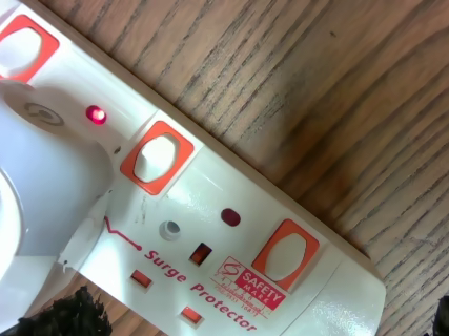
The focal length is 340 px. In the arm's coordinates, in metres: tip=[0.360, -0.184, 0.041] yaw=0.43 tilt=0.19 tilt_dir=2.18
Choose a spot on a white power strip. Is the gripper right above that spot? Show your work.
White power strip: pixel (284, 284)
Going straight down, the gripper lands at: (272, 272)
Gap right in the picture ≈ 0.005 m
Gap up in the picture ≈ -0.004 m
Picture right, in the arm's axes = (cos(yaw), sin(yaw)) = (cos(0.43), sin(0.43)) = (0.909, 0.417)
Picture up, in the arm's axes = (-sin(yaw), cos(yaw)) = (-0.417, 0.909)
Move = gap right × picture right + gap up × picture up = 0.005 × (0.909, 0.417) + (-0.004) × (-0.417, 0.909) = (0.006, -0.002) m
Target = tip + move = (0.360, -0.184) + (0.006, -0.002) = (0.366, -0.186) m
Distance to move = √(0.006² + (-0.002)²) = 0.006 m
Lined up (within 0.02 m)? 0.006 < 0.02, so yes
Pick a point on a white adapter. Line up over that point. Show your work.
White adapter: pixel (0, 231)
Going straight down, the gripper lands at: (272, 272)
Gap right in the picture ≈ -0.065 m
Gap up in the picture ≈ 0.026 m
Picture right, in the arm's axes = (cos(yaw), sin(yaw)) = (cos(0.43), sin(0.43)) = (0.909, 0.417)
Picture up, in the arm's axes = (-sin(yaw), cos(yaw)) = (-0.417, 0.909)
Move = gap right × picture right + gap up × picture up = -0.065 × (0.909, 0.417) + 0.026 × (-0.417, 0.909) = (-0.070, -0.003) m
Target = tip + move = (0.360, -0.184) + (-0.070, -0.003) = (0.290, -0.187) m
Distance to move = √((-0.070)² + (-0.003)²) = 0.070 m
Lined up before the move (within 0.02 m)? 0.070 ≥ 0.02, so no
